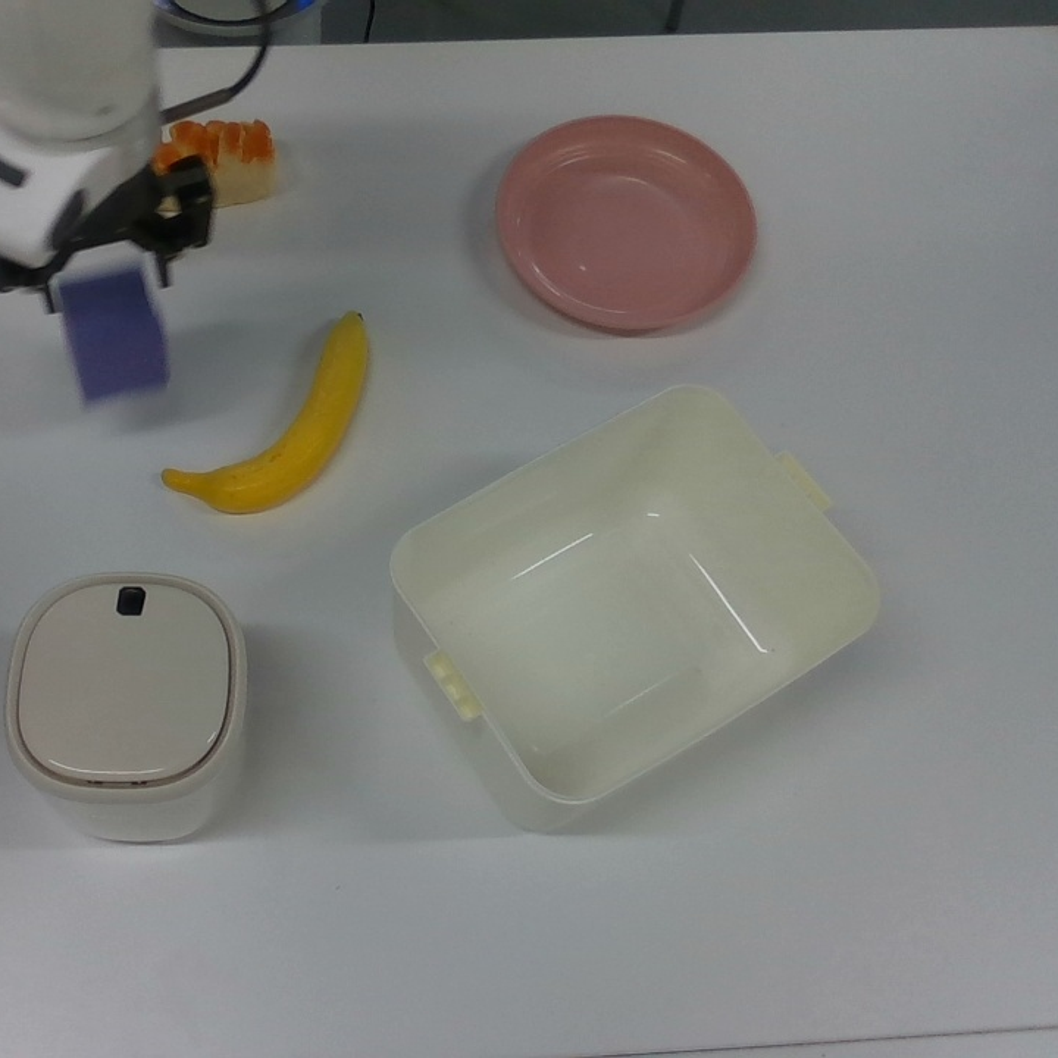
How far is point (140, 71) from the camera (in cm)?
60.9
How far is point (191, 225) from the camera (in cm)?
78.2
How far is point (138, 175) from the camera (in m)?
0.687
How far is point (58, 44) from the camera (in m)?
0.550
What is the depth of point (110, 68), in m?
0.578
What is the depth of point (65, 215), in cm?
63.1
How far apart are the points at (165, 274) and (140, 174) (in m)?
0.145
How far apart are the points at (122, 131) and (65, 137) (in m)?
0.028
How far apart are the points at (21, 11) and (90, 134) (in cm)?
9.1
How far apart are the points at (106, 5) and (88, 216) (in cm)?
16.5
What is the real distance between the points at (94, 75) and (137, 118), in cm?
5.2
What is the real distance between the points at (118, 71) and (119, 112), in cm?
3.0
